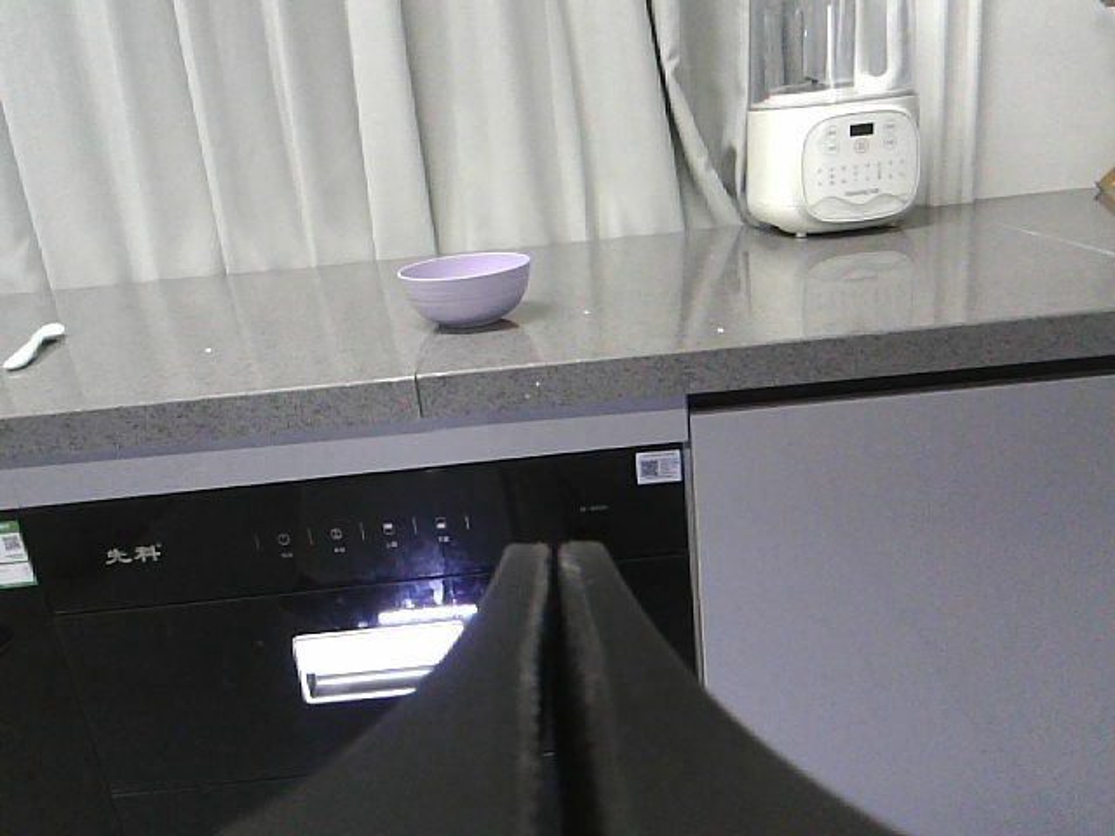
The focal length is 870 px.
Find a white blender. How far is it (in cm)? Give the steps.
Location: (833, 164)
Edges: (748, 117), (917, 117)
Span in pixels = 917 - 748 = 169 px
Actual span ≈ 21.0 cm
Distance from the camera = focal length × actual span / span in pixels = 870 × 21.0 / 169 = 108.1 cm
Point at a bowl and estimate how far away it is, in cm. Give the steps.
Location: (471, 288)
Edges: (405, 289), (525, 289)
Span in pixels = 525 - 405 = 120 px
Actual span ≈ 11.5 cm
Distance from the camera = focal length × actual span / span in pixels = 870 × 11.5 / 120 = 83.4 cm
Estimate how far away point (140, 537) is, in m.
0.784
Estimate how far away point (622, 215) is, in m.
1.330
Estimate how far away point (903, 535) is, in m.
0.785
